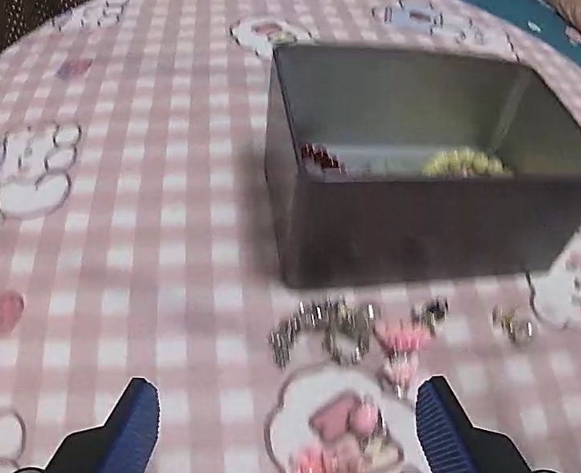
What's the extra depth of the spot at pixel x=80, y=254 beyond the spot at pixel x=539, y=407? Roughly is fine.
3 centimeters
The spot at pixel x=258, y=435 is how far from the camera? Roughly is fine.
17 centimeters
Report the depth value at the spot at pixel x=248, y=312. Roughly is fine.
21 centimeters
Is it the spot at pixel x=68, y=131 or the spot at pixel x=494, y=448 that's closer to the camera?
the spot at pixel x=494, y=448
